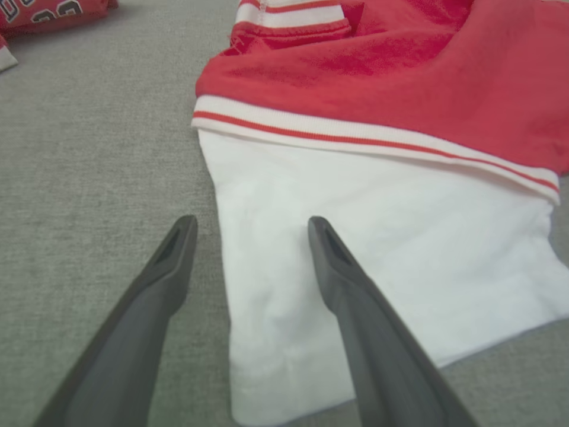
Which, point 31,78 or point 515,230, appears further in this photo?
point 31,78

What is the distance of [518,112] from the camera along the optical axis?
15.7 centimetres

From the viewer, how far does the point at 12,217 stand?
10.6 cm

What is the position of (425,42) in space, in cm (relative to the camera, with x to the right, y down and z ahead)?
(8.4, -10.2, 17.7)

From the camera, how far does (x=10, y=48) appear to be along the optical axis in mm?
179

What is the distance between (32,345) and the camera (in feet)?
0.27

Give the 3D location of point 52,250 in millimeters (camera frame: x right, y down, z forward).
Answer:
(-86, 14, 101)

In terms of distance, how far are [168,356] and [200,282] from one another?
0.082 feet

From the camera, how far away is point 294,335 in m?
0.10

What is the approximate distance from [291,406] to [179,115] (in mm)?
137

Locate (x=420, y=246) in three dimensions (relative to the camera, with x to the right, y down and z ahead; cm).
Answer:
(5.2, 1.3, 11.5)

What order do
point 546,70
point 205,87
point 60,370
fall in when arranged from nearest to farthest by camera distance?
point 60,370
point 205,87
point 546,70

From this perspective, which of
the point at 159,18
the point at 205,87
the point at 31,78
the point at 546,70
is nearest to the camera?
the point at 205,87

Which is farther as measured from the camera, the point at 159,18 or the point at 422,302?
the point at 159,18

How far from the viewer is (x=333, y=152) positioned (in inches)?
5.41

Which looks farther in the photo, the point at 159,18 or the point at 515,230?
the point at 159,18

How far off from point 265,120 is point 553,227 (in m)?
0.14

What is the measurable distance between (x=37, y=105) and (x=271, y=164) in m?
0.14

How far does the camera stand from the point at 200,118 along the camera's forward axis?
0.437 feet

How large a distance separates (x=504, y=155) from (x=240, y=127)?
123 mm

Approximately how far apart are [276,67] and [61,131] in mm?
112

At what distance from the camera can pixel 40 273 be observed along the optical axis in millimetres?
95

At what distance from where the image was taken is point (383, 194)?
125 mm
